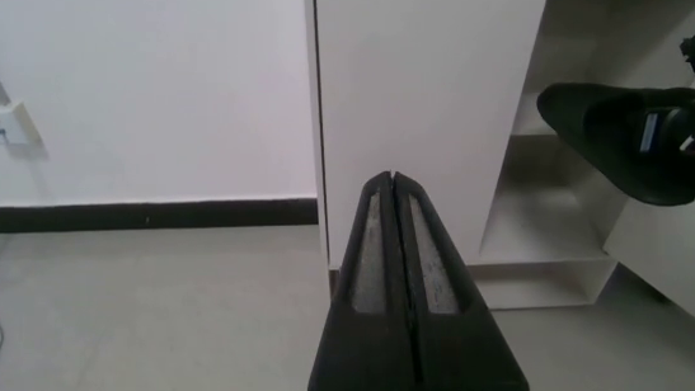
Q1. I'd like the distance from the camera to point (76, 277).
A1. Looks like 68.9 centimetres.

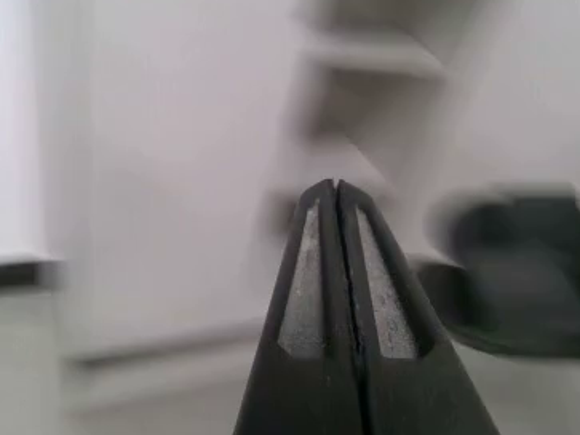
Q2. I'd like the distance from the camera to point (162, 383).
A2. Looks like 74.4 centimetres.

